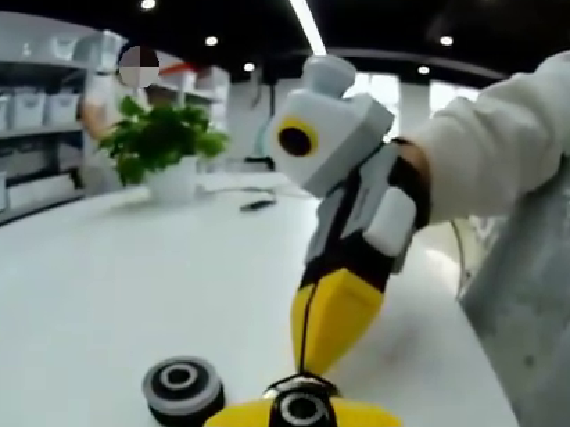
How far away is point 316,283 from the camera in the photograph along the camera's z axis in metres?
0.151

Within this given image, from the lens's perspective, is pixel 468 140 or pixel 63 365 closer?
pixel 63 365

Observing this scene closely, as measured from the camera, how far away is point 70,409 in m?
0.107

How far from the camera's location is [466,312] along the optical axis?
245 millimetres

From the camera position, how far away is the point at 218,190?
984 mm

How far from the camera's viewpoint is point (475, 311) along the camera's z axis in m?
0.237

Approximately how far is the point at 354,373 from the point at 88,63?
2760 mm

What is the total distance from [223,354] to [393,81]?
17.770 feet

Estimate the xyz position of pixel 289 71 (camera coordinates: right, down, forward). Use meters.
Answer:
(0.052, -2.604, 4.936)

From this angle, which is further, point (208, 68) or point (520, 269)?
point (208, 68)

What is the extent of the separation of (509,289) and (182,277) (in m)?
0.329

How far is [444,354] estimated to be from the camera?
0.168m

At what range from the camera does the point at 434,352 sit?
17.1 cm

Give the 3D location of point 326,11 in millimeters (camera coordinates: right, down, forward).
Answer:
(508, -2762, 3280)

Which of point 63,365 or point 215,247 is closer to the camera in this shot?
point 63,365

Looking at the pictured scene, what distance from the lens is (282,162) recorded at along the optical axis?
20.3 centimetres

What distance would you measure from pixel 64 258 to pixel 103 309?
214 mm

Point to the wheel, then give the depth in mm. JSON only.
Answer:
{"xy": [301, 413], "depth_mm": 111}
